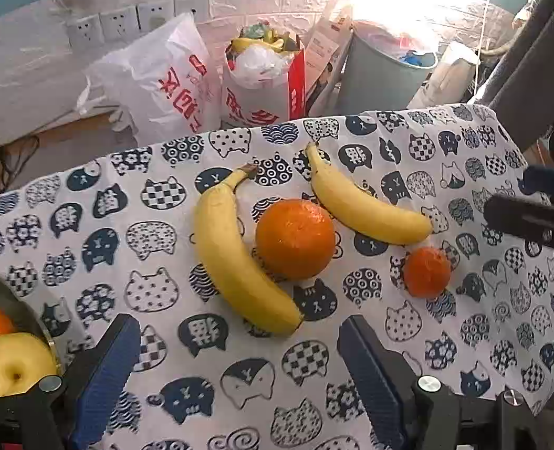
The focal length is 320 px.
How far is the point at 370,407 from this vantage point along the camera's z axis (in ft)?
0.27

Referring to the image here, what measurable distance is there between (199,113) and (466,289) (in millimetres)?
648

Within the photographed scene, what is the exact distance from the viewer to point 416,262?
0.27 meters

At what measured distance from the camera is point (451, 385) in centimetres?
24.3

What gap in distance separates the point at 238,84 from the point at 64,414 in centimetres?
65.2

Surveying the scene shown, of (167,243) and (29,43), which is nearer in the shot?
(167,243)

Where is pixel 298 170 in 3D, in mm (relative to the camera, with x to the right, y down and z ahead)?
(22, -55, 325)

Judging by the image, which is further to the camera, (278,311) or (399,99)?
(399,99)

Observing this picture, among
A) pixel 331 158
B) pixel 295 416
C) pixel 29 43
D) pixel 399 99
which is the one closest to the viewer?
pixel 295 416

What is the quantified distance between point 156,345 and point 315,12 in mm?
858

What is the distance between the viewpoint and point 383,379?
0.08 m

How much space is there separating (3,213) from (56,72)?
1.870 feet

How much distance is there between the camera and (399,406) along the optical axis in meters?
0.07

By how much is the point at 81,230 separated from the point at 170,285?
10.2 centimetres

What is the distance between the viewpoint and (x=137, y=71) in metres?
0.56

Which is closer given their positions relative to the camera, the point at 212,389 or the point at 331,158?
the point at 212,389

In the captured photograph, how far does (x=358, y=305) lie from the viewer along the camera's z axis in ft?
0.91

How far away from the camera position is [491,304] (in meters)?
0.29

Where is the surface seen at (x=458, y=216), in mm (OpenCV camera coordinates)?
(223, -12, 349)

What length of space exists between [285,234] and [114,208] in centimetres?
14.8

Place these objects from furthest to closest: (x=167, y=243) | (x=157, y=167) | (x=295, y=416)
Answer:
(x=157, y=167) → (x=167, y=243) → (x=295, y=416)

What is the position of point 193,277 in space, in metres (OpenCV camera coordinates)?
(-0.067, 0.043, 0.252)

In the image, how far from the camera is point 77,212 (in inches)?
10.14
